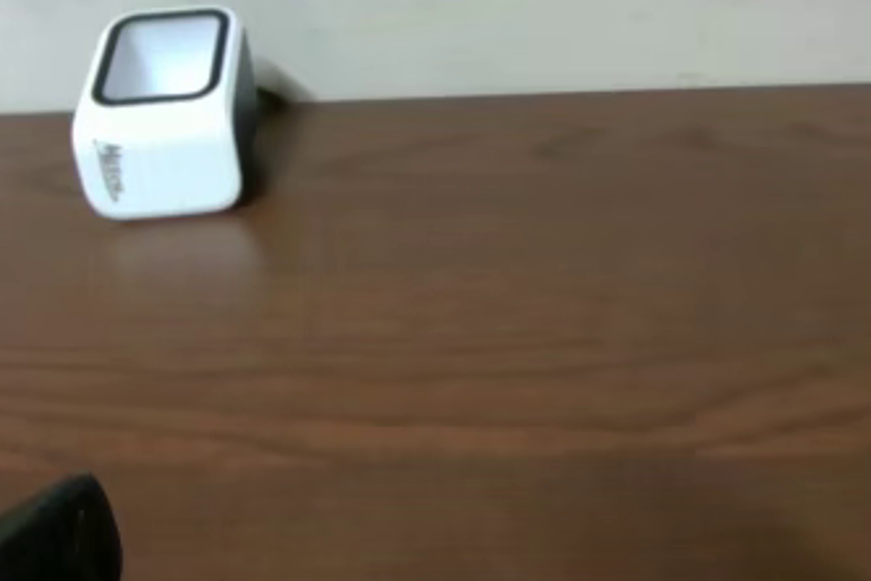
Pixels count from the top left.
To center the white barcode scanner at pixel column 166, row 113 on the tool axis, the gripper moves 20 cm to the left and 7 cm down.
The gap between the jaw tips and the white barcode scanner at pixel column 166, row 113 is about 42 cm.
